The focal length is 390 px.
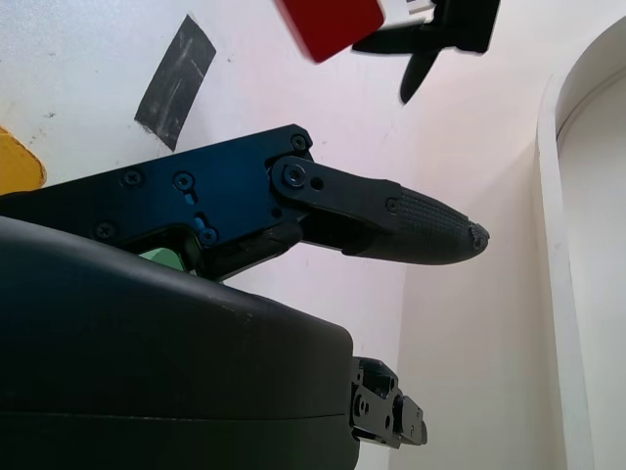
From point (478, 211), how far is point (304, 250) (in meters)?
0.590

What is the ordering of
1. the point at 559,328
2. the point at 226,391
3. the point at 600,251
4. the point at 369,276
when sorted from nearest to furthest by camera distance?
the point at 226,391 → the point at 369,276 → the point at 559,328 → the point at 600,251

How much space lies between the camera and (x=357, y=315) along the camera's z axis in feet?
1.551

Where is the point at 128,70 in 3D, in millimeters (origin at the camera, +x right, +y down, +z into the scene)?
(-100, -86, 198)

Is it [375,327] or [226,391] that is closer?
[226,391]

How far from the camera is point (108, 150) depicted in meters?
0.189

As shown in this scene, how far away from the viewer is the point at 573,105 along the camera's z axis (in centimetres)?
90.5

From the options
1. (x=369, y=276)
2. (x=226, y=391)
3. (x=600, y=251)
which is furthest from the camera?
(x=600, y=251)

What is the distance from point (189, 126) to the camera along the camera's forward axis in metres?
0.231

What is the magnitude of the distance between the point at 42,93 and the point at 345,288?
0.340 m

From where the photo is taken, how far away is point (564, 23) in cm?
91.5

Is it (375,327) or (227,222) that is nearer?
(227,222)

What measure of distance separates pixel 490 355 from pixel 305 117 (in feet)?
1.923

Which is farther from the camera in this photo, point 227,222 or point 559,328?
point 559,328

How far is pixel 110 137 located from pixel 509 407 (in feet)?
2.410

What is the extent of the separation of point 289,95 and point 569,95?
2.740ft

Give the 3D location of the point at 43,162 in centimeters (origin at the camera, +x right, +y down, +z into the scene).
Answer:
(-11.9, -3.2, 16.3)

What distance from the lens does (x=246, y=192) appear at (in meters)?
0.087

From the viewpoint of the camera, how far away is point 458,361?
72.8 cm

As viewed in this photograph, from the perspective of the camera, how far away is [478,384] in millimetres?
700

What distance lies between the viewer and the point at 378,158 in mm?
554

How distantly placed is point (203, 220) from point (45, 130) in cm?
13.1

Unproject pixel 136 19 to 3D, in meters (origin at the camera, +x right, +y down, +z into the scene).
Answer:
(-0.098, -0.116, 0.203)
